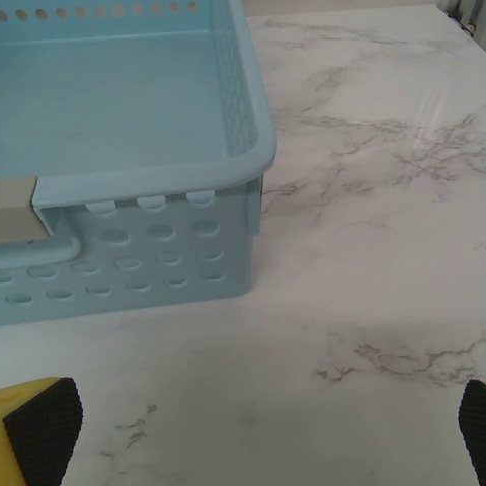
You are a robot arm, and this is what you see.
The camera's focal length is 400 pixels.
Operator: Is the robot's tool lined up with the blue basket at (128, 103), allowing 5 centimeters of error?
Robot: no
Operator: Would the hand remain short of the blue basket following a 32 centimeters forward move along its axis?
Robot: no
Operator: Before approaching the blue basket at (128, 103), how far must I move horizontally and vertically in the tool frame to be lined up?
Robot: 9.7 centimeters left and 4.2 centimeters up
